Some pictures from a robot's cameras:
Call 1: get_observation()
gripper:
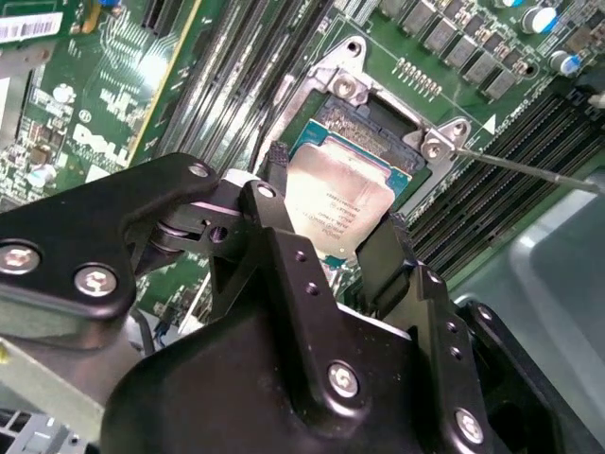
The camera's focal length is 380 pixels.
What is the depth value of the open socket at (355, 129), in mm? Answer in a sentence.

Relative to the camera, the open socket at (355, 129) sits at a depth of 158 mm.

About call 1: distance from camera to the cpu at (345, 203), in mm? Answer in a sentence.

The distance between the camera and the cpu at (345, 203) comes out to 145 mm.

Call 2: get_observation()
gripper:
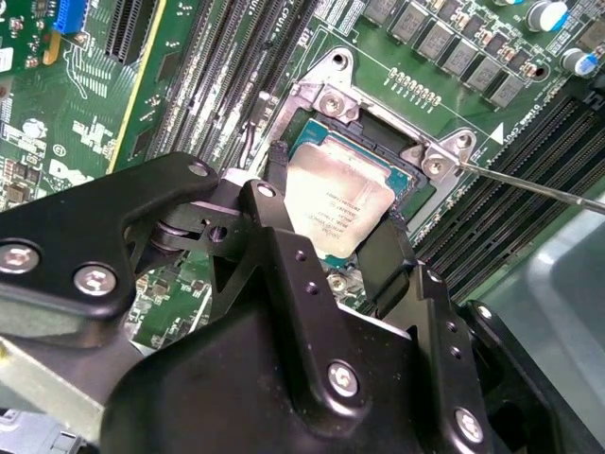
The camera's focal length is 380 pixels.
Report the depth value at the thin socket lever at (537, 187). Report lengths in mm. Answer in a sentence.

The thin socket lever at (537, 187) is at a depth of 109 mm.

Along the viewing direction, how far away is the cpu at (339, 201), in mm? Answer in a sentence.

The image puts the cpu at (339, 201) at a depth of 149 mm.

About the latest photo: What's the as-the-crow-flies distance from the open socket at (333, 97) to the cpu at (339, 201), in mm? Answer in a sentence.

The Euclidean distance from the open socket at (333, 97) to the cpu at (339, 201) measures 40 mm.

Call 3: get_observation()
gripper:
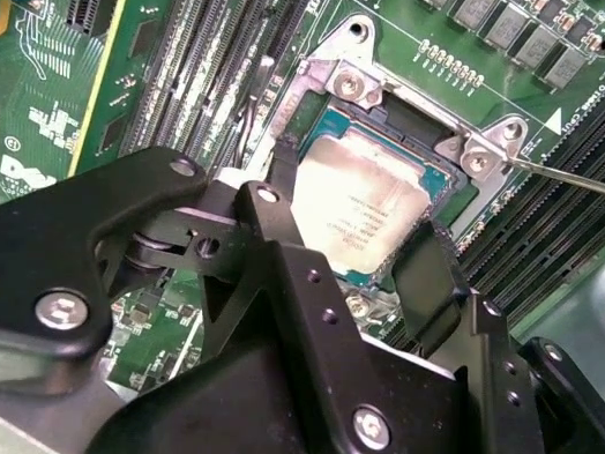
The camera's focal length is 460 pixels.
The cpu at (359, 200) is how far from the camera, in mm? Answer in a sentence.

Along the camera's viewing axis, the cpu at (359, 200) is 148 mm out.

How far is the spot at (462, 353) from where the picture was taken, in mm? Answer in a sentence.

In camera coordinates, the spot at (462, 353) has a depth of 101 mm.

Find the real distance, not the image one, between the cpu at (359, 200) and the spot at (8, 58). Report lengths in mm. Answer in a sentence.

The direct distance between the cpu at (359, 200) and the spot at (8, 58) works out to 116 mm.

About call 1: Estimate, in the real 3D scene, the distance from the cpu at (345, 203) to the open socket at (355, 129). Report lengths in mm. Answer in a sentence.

As the crow flies, the cpu at (345, 203) to the open socket at (355, 129) is 35 mm.

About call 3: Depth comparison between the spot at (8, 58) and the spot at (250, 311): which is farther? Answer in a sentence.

When the spot at (8, 58) and the spot at (250, 311) are compared by camera distance, the farther is the spot at (8, 58).

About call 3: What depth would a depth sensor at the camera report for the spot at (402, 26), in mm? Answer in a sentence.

The distance from the camera to the spot at (402, 26) is 128 mm.

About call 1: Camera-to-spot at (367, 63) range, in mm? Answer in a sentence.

The spot at (367, 63) lies at roughly 147 mm from the camera.

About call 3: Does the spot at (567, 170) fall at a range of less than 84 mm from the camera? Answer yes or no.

No

